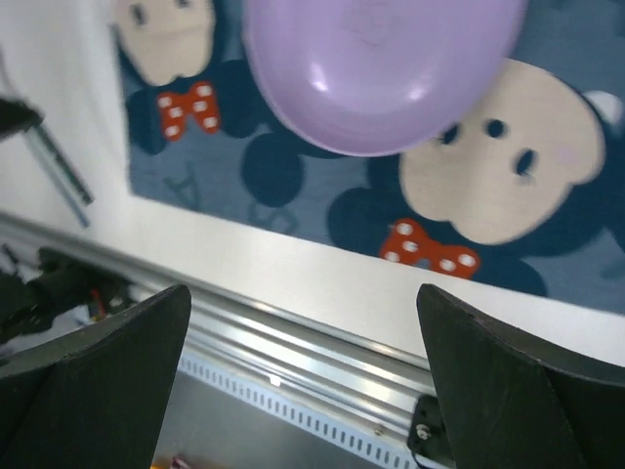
Prompt: is the purple plate at (381,59) left of the gripper?
A) Yes B) No
Response: B)

Prompt: Which way in the image, up or down, should the robot move the placemat at (293,186) to put it at the purple plate at (381,59)?
A) down B) up
Response: B)

Prompt: is the robot's hand on the left or right of the placemat at (293,186) in this shot?
A) left B) right
Response: B)

